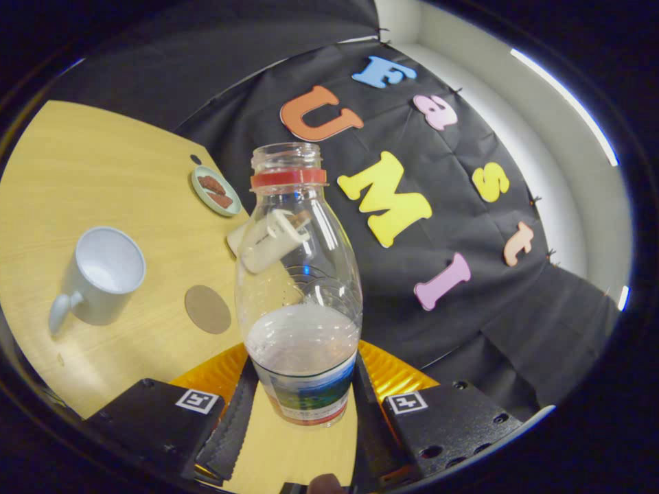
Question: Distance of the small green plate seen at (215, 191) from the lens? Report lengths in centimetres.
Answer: Looks like 61.1 cm.

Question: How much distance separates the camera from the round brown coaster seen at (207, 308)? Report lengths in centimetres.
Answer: It's roughly 34.5 cm from the lens.

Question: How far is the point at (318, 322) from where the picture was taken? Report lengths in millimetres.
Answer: 88 mm.

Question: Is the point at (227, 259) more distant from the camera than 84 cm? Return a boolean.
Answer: False

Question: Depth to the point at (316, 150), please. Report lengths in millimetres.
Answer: Close to 91 mm.

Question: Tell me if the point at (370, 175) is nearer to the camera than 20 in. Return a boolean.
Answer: False

